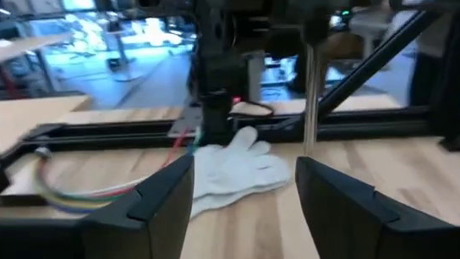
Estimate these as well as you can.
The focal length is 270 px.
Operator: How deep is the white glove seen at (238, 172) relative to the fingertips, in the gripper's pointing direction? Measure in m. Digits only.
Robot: 0.231
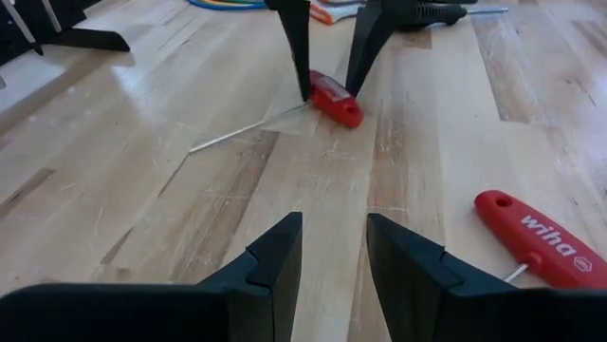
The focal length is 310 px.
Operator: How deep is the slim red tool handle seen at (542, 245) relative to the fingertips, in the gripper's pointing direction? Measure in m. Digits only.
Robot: 0.030
